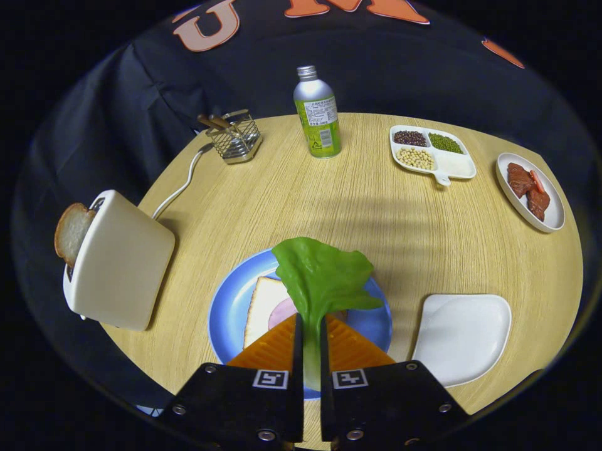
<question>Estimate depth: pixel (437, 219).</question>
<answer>approx. 24.3 centimetres</answer>
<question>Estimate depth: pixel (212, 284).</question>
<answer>approx. 27.1 centimetres</answer>
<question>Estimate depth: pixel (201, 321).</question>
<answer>approx. 23.9 centimetres</answer>
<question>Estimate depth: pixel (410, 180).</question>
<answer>approx. 29.0 centimetres</answer>
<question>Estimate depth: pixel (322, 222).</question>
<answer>approx. 28.9 centimetres</answer>
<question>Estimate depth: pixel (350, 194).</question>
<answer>approx. 30.3 centimetres</answer>
